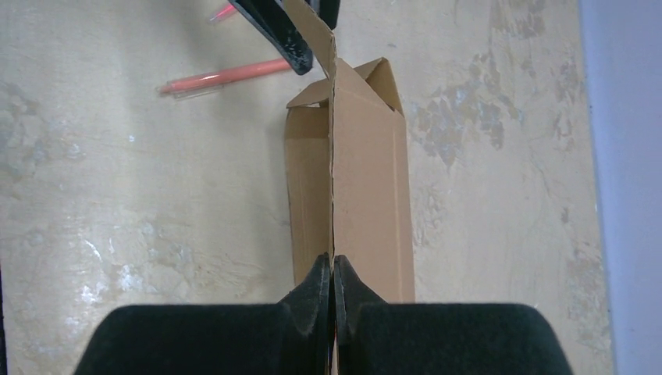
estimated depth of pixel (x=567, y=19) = 19.9 inches
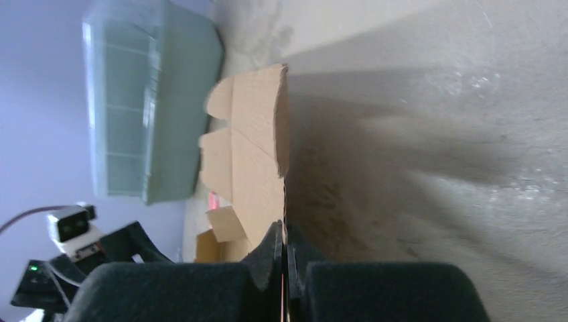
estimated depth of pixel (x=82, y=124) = 29.4 inches
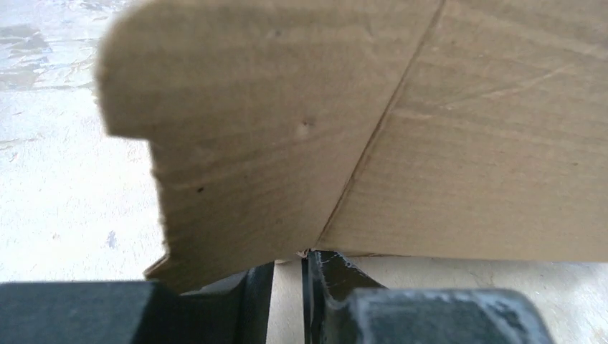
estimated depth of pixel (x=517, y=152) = 3.3 inches
